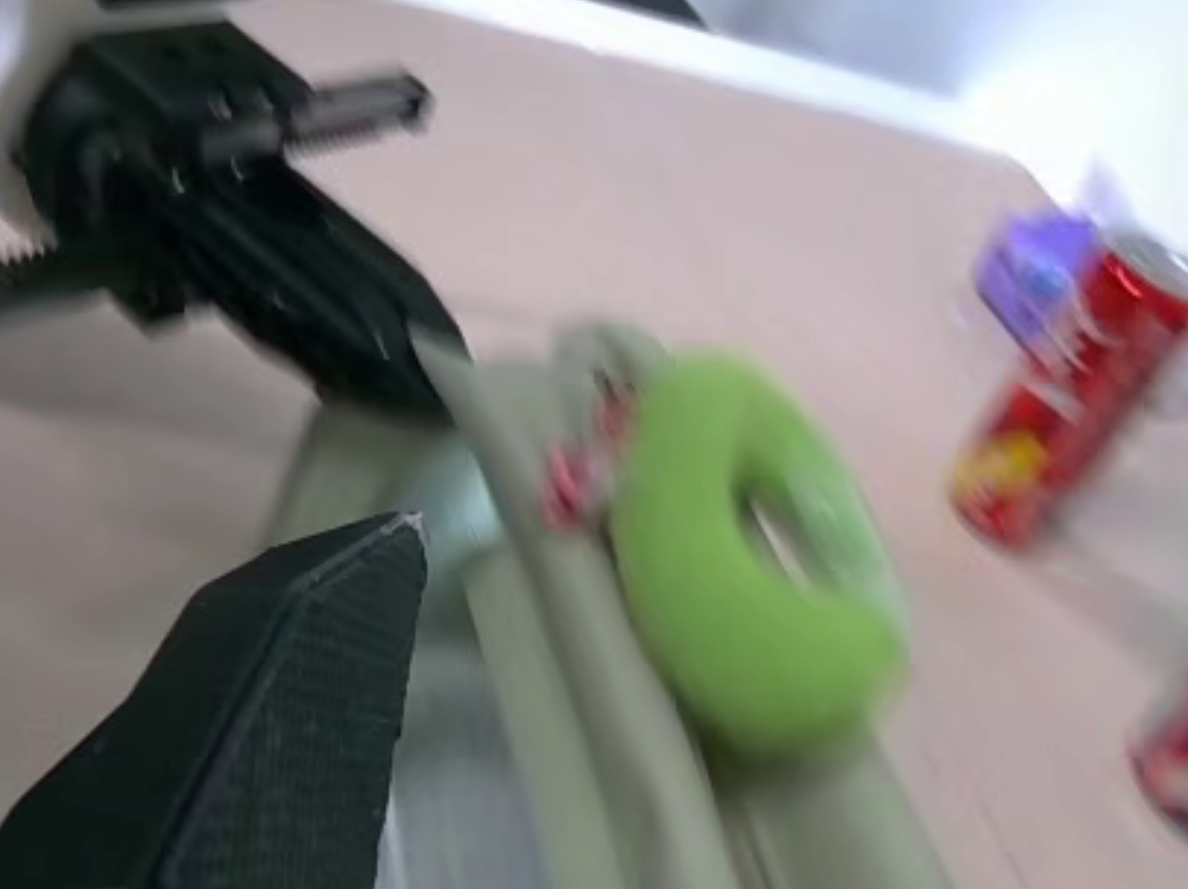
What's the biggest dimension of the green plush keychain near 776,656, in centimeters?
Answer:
7.0cm
